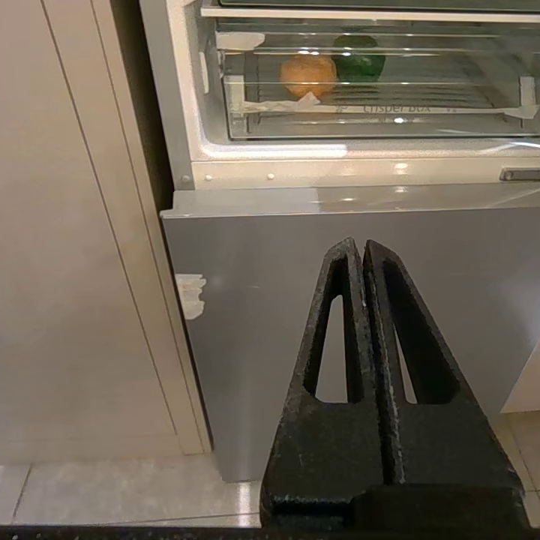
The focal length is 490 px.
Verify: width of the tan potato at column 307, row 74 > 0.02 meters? Yep
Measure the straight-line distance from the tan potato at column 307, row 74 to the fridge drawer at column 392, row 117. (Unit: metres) Straight line: 0.133 meters.
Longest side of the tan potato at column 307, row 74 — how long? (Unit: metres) 0.073 meters or so.
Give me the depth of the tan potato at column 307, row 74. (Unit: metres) The depth is 0.614 meters.
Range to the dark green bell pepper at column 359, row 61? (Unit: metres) Maybe 0.615 meters.
